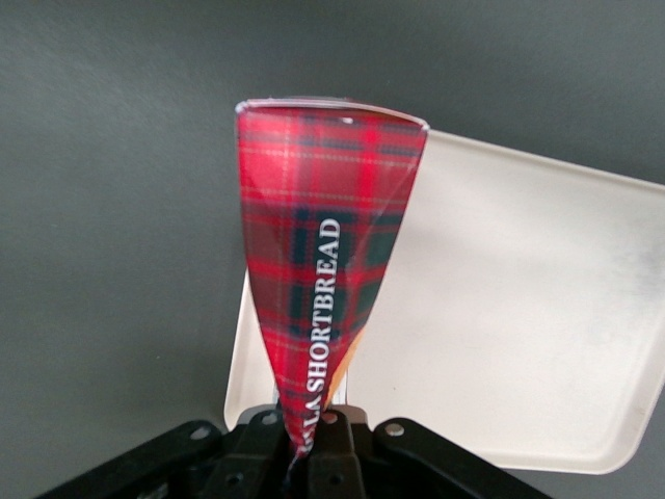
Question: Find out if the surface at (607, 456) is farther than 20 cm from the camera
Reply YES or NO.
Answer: YES.

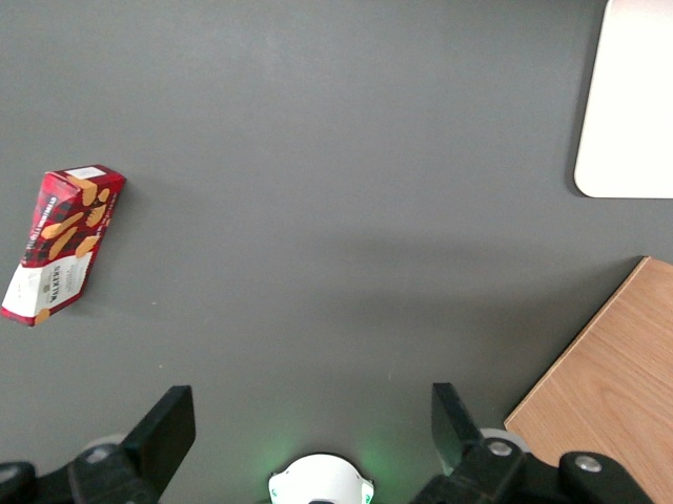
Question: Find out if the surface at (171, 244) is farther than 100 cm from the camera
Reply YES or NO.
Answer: NO.

